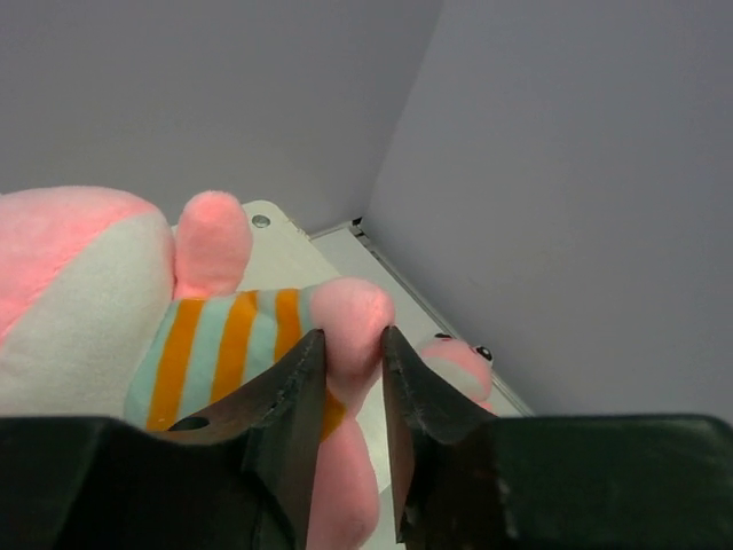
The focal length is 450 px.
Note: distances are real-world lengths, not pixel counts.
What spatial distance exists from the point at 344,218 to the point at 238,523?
2.643ft

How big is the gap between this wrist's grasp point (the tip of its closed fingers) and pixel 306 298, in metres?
0.022

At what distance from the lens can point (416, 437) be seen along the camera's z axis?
64mm

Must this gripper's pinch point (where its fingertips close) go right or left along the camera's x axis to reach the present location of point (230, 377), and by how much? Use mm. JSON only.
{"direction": "left", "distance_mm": 41}

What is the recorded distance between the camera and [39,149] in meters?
0.411

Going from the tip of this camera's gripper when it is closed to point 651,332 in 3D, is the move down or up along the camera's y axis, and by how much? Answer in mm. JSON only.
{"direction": "down", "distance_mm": 49}

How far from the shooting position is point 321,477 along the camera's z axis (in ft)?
0.473

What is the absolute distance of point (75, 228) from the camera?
13.8cm

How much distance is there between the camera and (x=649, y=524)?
0.096 ft

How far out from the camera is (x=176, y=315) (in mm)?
157

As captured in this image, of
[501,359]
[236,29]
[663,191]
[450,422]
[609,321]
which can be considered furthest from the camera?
[501,359]

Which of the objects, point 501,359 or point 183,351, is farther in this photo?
point 501,359

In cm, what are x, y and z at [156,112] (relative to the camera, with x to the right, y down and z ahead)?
(-21.8, -17.0, 46.0)

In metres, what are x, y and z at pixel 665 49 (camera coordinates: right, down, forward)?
(0.302, -0.232, 0.454)

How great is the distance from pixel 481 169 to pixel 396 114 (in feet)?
0.562

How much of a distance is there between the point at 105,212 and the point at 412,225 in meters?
0.680

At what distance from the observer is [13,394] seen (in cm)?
12.5

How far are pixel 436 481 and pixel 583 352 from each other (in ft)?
2.172

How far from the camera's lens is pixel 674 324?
535mm

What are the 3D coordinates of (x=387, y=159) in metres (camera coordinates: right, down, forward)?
(0.033, -0.208, 0.796)

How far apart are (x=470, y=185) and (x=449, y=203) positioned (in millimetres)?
52

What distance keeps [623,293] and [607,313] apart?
0.122ft

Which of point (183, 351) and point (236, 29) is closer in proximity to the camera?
point (183, 351)

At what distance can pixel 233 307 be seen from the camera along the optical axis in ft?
0.529

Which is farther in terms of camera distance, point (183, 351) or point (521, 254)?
point (521, 254)

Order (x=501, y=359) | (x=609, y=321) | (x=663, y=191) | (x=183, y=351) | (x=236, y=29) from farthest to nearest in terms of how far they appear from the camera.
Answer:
1. (x=501, y=359)
2. (x=609, y=321)
3. (x=663, y=191)
4. (x=236, y=29)
5. (x=183, y=351)

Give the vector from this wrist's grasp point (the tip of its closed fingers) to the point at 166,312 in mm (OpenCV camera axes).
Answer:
(-65, -7, 8)
